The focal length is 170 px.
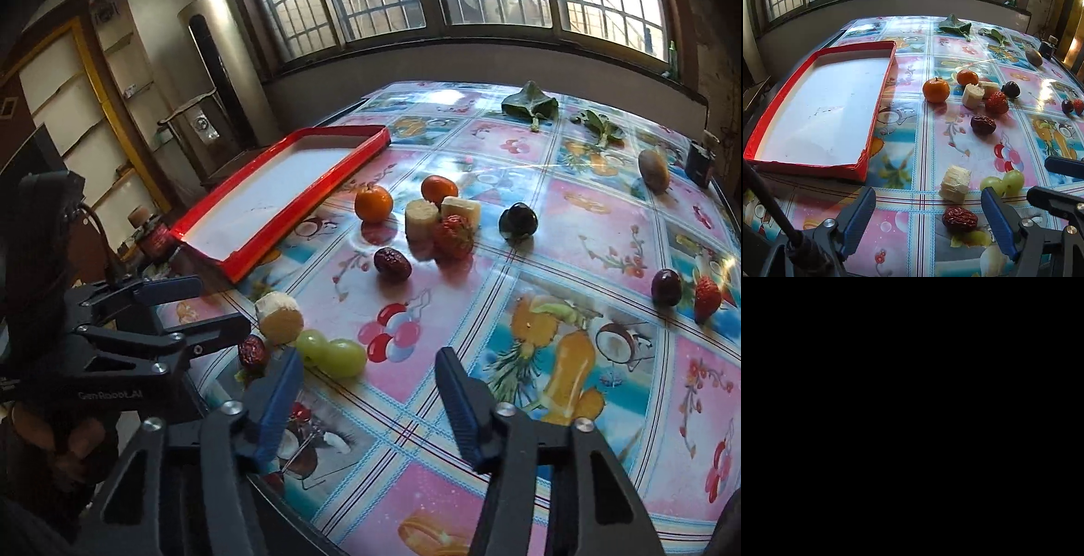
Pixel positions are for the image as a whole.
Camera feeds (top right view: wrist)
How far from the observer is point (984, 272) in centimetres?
9.8

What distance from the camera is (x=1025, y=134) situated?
0.631 feet

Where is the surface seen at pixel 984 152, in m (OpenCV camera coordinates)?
(0.080, 0.015, 0.176)

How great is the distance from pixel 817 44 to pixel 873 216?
0.560 m

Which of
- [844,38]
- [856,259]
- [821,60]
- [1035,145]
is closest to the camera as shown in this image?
[856,259]

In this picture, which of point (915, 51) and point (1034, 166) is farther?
point (915, 51)

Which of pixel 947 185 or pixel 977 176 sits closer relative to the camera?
pixel 947 185

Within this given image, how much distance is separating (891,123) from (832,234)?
6.03 inches

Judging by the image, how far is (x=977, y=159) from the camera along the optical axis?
17.1 cm

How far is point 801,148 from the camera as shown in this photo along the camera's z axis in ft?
0.585

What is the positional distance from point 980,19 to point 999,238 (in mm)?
1478

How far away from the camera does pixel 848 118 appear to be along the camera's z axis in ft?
0.679

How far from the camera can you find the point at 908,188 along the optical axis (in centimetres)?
15.3

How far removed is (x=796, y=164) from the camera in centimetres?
13.3

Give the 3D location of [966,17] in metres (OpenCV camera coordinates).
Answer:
(0.394, -0.968, 1.038)

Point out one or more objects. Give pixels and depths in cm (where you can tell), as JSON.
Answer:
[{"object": "red tray", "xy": [873, 112]}, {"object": "fruit-print table", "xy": [903, 232], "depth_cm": 12.5}, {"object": "strawberry", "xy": [996, 102], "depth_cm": 19.9}, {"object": "red date", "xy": [959, 219], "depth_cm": 11.4}]

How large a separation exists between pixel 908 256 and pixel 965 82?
0.232 metres

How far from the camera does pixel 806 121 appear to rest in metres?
0.206
